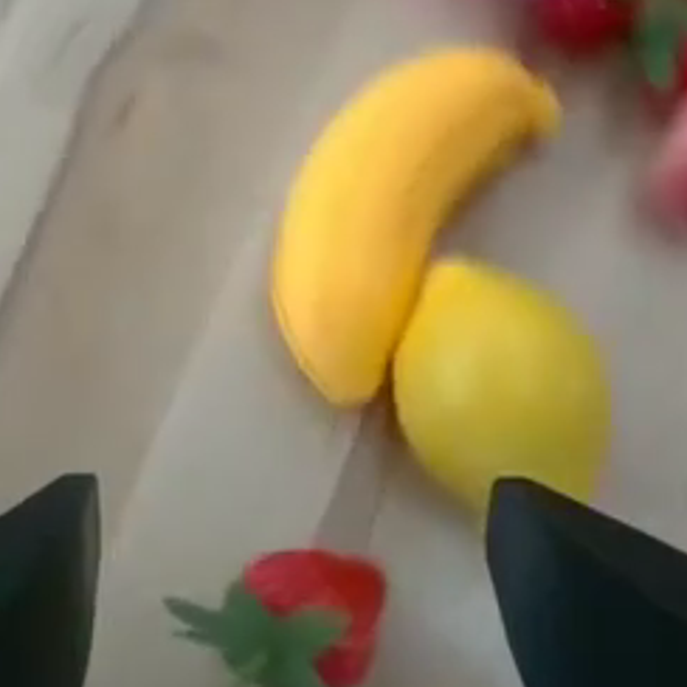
Operator: Held at the same distance in front of a wrist camera, which would block more of the view, the little red strawberry at <584, 12> or the lemon?
Robot: The lemon
Operator: If one were laid flat on top of the other, which could completely hide the other from above, the lemon or the little red strawberry at <584, 12>?
Robot: The lemon
Operator: Sweeping your eyes across this photo in one direction, from which side, right or left, should you start so that the little red strawberry at <584, 12> is seen before the banana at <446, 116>?
Robot: Right
Operator: If the small strawberry at <291, 629> and the little red strawberry at <584, 12> are sorted by x with reverse=True, which ends up last, the little red strawberry at <584, 12> or the small strawberry at <291, 629>?
Robot: The small strawberry
Operator: If a scanner read this picture from top to bottom, which of the small strawberry at <291, 629> or the banana would get scanned first?
Robot: The banana
Operator: Suppose each object is pasted where the other one was. Is the banana now to the left or right of the small strawberry at <291, 629>?
Robot: Left
